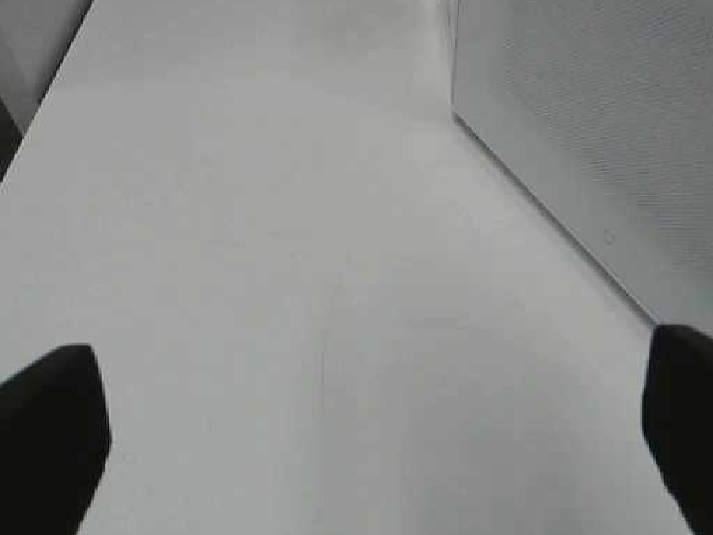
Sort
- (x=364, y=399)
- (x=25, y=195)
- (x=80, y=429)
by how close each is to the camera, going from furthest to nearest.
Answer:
1. (x=25, y=195)
2. (x=364, y=399)
3. (x=80, y=429)

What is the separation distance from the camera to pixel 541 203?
1.582 feet

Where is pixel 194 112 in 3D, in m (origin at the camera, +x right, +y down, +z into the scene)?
(-0.135, -0.129, 0.576)

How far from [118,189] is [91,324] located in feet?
0.40

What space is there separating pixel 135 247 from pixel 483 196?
0.814 feet

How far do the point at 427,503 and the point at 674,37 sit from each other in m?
0.26

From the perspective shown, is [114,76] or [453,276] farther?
[114,76]

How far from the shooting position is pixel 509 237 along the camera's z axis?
0.47m

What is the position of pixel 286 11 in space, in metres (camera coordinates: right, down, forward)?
(-0.068, -0.249, 0.666)

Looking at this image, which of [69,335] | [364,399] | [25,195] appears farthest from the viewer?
[25,195]

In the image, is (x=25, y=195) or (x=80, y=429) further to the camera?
(x=25, y=195)

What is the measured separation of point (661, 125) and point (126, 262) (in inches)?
13.54

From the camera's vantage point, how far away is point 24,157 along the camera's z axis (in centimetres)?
55.3

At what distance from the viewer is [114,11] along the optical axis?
683 millimetres

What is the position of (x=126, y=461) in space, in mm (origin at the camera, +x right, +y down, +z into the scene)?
(-124, 104, 387)

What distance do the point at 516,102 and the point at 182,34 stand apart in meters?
0.35

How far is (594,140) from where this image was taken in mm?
394

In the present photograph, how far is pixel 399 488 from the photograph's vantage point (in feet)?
1.20

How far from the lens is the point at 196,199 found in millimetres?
510

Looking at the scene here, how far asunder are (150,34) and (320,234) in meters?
0.31

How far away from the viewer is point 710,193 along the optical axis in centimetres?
32.7

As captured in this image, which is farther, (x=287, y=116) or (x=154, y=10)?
(x=154, y=10)

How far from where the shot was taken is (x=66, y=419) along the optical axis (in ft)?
0.36
